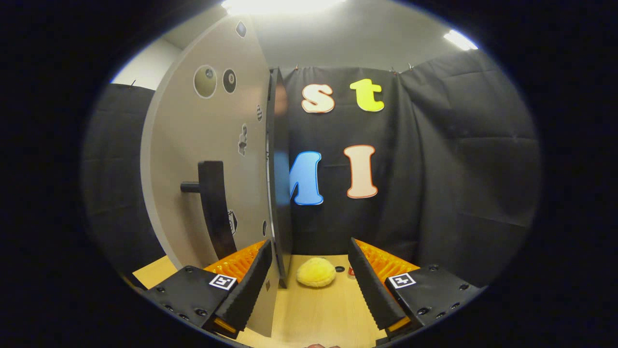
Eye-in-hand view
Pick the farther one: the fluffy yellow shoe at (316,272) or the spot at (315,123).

The spot at (315,123)

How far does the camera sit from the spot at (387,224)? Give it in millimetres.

822 millimetres

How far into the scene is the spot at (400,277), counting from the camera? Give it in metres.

0.072 metres

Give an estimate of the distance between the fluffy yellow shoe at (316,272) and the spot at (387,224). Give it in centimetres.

51.9 centimetres

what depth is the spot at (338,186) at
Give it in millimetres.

846 millimetres

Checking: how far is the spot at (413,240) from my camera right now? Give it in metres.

0.777 metres

